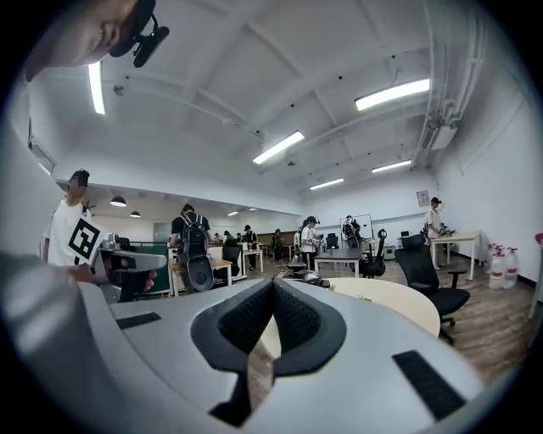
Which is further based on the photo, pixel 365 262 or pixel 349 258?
pixel 365 262

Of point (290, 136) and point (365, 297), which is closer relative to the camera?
point (365, 297)

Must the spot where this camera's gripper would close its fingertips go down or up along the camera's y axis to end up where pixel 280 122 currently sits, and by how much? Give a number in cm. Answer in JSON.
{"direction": "up", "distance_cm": 223.6}

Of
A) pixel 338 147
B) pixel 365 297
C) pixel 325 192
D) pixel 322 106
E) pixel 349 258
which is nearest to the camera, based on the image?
pixel 365 297

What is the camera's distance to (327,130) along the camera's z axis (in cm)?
273.3

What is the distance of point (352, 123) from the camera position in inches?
86.78

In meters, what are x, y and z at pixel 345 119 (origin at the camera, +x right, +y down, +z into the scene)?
(1.670, -2.230, 2.314)

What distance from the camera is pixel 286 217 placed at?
694.6 centimetres

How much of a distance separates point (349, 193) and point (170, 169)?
6019 mm

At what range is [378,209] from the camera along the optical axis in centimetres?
398.1

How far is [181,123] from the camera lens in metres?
2.284

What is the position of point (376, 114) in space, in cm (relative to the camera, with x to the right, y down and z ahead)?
(218.2, -215.6, 183.8)

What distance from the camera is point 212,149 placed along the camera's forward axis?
10.792ft

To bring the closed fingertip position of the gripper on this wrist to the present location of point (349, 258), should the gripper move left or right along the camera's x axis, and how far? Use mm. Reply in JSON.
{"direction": "right", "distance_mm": 1224}

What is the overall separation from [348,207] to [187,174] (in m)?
5.616

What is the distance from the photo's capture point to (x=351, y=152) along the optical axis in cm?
331.5

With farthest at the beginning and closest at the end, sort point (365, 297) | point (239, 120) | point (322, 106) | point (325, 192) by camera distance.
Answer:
1. point (325, 192)
2. point (239, 120)
3. point (322, 106)
4. point (365, 297)

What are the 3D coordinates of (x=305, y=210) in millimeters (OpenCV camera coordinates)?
(1541, -267, 6151)

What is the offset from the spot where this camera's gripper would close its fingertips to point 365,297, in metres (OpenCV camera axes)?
(0.584, 0.463, 0.514)

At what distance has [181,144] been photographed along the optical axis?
263.7 centimetres

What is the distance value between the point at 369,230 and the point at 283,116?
4707mm

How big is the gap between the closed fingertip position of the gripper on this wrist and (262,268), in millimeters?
4487

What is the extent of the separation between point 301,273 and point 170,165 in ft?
11.500

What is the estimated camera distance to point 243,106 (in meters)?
2.175

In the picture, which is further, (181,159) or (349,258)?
(181,159)

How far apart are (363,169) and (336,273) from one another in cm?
376.9

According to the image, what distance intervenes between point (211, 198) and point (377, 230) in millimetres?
5643
